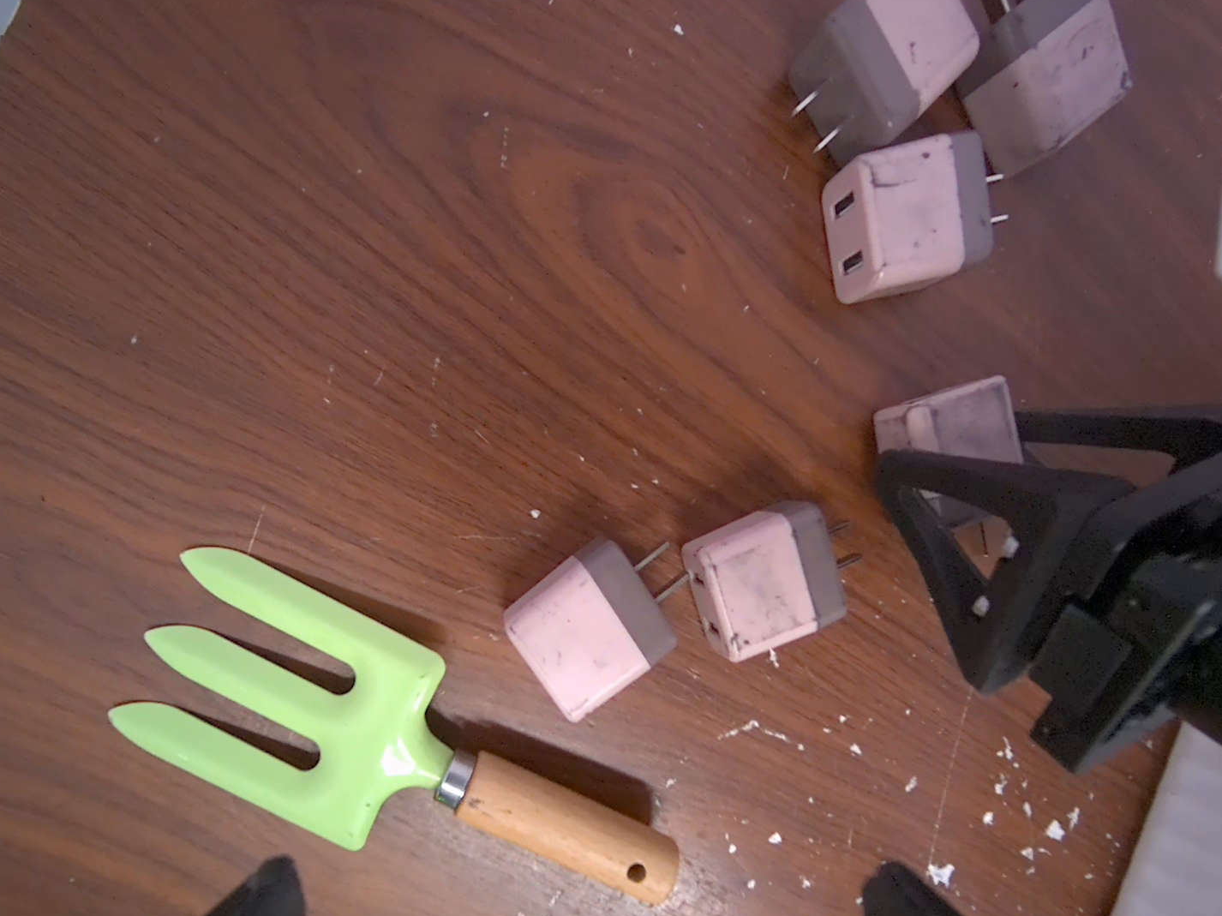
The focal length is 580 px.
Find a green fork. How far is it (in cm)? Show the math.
Position in the image: (384, 753)
Edge pixels: (152, 630), (671, 890)
Apparent span = sqrt((671 - 152)^2 + (890 - 630)^2) = 580 px
Physical span ≈ 19.1 cm
Distance from the camera = focal length * physical span / apparent span = 580 * 19.1 / 580 = 19.1 cm
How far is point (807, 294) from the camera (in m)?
0.218
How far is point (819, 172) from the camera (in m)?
0.215
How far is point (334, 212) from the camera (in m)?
0.185
